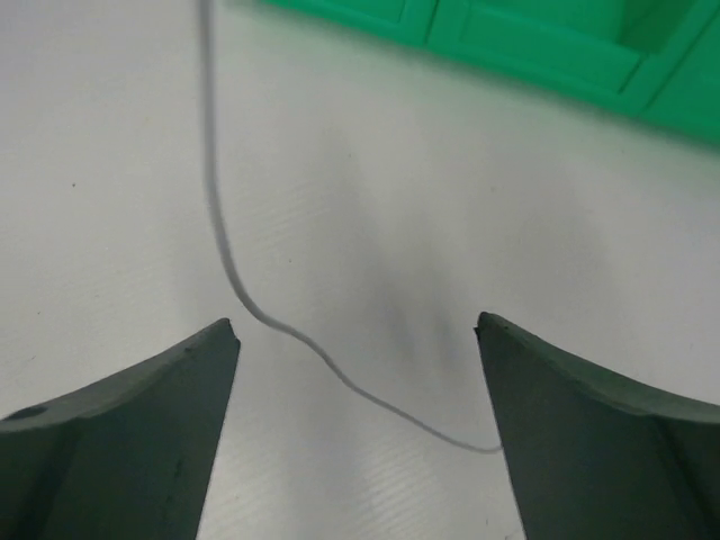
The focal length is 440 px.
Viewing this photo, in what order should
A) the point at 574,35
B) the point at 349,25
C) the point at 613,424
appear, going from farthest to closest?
the point at 349,25 → the point at 574,35 → the point at 613,424

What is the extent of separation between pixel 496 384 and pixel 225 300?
0.498ft

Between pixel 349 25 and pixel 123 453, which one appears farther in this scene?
pixel 349 25

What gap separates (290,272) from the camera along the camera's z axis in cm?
23.6

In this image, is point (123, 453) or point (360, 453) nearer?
point (123, 453)

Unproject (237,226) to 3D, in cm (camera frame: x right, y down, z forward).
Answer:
(-6.7, -2.7, 23.9)

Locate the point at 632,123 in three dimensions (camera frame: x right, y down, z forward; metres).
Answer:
(0.162, -0.092, 0.260)

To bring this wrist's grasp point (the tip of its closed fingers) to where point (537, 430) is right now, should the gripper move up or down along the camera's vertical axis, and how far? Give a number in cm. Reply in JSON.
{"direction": "down", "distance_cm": 1.9}

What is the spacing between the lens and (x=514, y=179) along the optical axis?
251 mm

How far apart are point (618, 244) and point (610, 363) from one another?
0.068 metres

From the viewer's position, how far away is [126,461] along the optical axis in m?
0.079

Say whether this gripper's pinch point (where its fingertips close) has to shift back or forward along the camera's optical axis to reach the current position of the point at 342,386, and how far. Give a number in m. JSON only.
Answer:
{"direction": "forward", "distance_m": 0.080}

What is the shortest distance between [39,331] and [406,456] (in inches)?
7.90

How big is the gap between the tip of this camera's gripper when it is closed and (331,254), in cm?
9.5

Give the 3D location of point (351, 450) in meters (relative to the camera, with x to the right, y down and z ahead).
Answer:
(-0.005, 0.090, 0.225)

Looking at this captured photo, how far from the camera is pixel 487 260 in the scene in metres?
0.243

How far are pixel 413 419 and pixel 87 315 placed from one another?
0.587 ft

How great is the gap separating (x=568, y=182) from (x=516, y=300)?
0.252 feet

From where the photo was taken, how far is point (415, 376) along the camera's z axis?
232 millimetres

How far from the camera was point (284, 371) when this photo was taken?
22.9 centimetres

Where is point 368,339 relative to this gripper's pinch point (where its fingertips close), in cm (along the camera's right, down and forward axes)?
(0.5, 1.6, 8.4)

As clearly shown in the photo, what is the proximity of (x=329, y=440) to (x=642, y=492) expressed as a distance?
178 millimetres

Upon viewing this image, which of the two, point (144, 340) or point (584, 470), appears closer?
point (584, 470)

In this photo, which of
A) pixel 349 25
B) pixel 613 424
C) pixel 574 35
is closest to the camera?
pixel 613 424

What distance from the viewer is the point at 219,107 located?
248 millimetres

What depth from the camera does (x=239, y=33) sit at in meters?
0.255

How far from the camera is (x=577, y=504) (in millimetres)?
85
